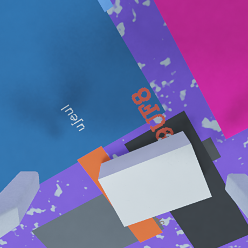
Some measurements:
Prompt: Estimate depth: the block seen at <153, 179>.
[A] 9.3 cm
[B] 14.4 cm
Response: B

Prompt: Estimate depth: the surface at <123, 187>.
[A] 8.9 cm
[B] 5.5 cm
[C] 14.6 cm
[D] 3.3 cm
Response: C

Prompt: Estimate depth: the surface at <138, 203>.
[A] 6.9 cm
[B] 4.7 cm
[C] 10.2 cm
[D] 15.0 cm
Response: D

Prompt: Estimate depth: the surface at <219, 232>.
[A] 18.3 cm
[B] 38.0 cm
[C] 8.8 cm
Response: A

Prompt: Estimate depth: the surface at <15, 111>.
[A] 28.7 cm
[B] 15.1 cm
Response: B

Prompt: Estimate depth: the surface at <205, 157>.
[A] 16.2 cm
[B] 9.0 cm
[C] 51.9 cm
[D] 29.0 cm
Response: A

Prompt: What's the distance between the surface at <205, 157> and the block seen at <153, 179>?
[A] 2.5 cm
[B] 4.3 cm
Response: B

Prompt: Between the surface at <241, 57> and the surface at <123, 187>, what's the distance?
[A] 1.1 cm
[B] 10.5 cm
[C] 2.4 cm
[D] 5.0 cm
Response: B

